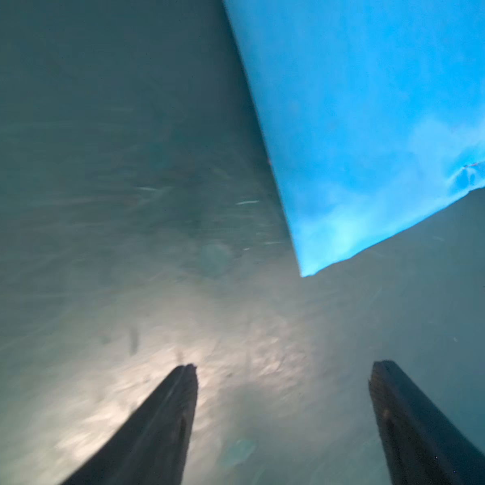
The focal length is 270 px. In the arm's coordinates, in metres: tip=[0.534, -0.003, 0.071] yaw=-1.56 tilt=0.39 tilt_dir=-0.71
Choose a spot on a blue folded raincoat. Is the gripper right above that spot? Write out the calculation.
Blue folded raincoat: at (437, 105)
Where the gripper would land: (252, 317)
Error right in the picture ~ 0.084 m
Error up in the picture ~ 0.100 m
Picture right, in the arm's axes = (cos(yaw), sin(yaw)) = (cos(-1.56), sin(-1.56)) = (0.011, -1.000)
Picture up, in the arm's axes = (-sin(yaw), cos(yaw)) = (1.000, 0.011)
Move = error right * picture right + error up * picture up = 0.084 * (0.011, -1.000) + 0.100 * (1.000, 0.011) = (0.101, -0.083) m
New position = tip + move = (0.534, -0.003) + (0.101, -0.083) = (0.635, -0.086) m
Distance to move = sqrt(0.101**2 + (-0.083)**2) = 0.131 m
Lined up (within 0.02 m)? 0.131 >= 0.02, so no
